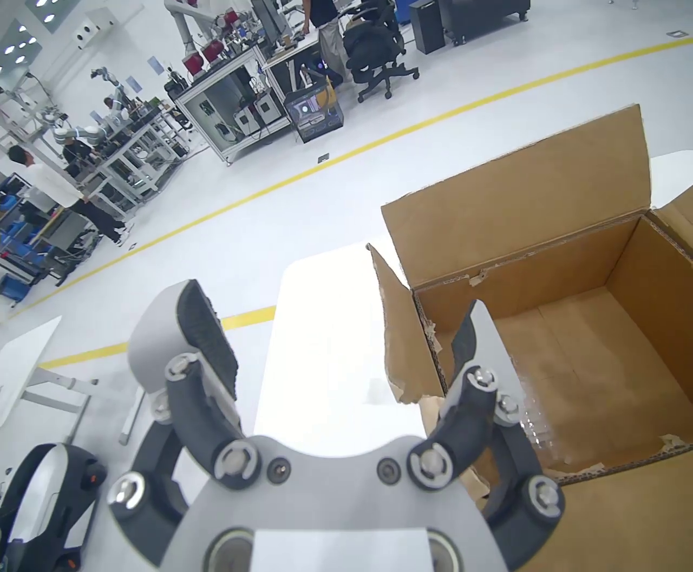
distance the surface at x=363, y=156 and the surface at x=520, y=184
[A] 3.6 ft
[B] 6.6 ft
B
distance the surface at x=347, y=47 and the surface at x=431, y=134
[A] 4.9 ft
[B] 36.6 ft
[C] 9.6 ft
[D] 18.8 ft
A
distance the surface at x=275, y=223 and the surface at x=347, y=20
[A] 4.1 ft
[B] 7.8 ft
B
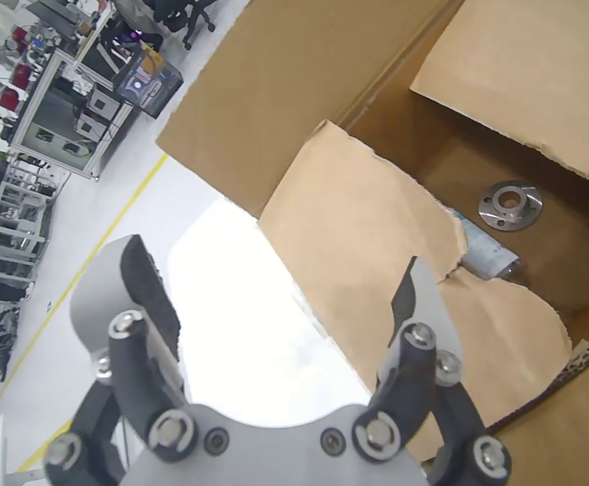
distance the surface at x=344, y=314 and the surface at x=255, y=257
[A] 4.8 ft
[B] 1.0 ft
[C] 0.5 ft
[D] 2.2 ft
B
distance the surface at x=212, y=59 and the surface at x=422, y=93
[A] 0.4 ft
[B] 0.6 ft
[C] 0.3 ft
B
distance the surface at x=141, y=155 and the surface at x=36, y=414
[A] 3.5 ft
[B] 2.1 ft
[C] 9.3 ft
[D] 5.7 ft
C
